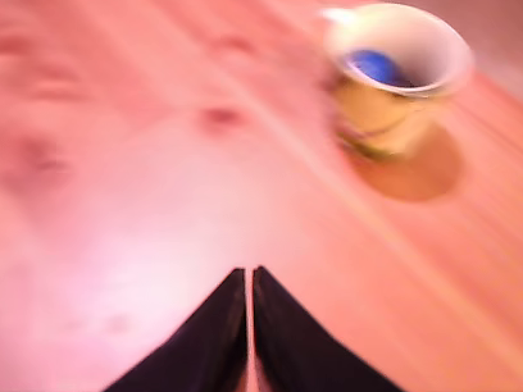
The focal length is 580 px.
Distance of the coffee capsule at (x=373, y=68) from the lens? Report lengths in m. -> 0.391 m
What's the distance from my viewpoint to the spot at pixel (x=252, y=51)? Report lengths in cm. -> 46.8 cm
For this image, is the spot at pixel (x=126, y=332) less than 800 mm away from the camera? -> Yes
